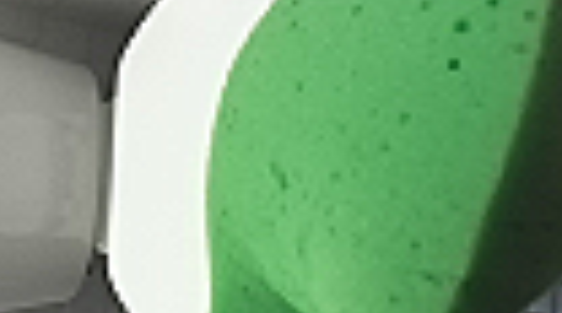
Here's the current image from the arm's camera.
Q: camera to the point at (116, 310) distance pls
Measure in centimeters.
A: 86.5
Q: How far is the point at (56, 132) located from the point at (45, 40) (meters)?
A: 0.254
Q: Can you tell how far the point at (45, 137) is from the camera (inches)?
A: 24.1
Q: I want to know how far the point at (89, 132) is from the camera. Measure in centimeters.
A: 64.9
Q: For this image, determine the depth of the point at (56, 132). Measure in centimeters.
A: 61.9
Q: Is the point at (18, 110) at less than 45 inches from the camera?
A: Yes.
